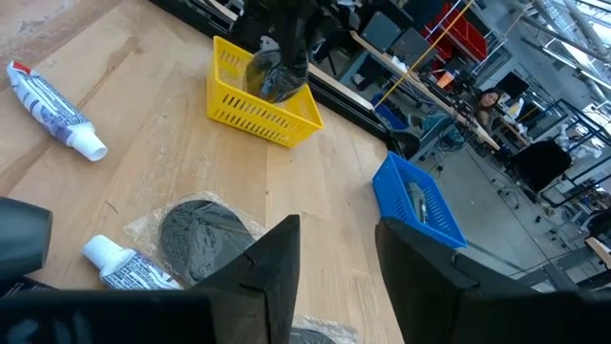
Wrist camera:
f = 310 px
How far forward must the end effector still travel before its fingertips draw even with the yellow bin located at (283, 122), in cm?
29.3 centimetres
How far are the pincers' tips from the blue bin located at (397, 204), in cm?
34.9 centimetres
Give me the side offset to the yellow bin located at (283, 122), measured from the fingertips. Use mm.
42 millimetres to the left
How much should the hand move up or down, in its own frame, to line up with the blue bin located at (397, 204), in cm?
13.7 centimetres down
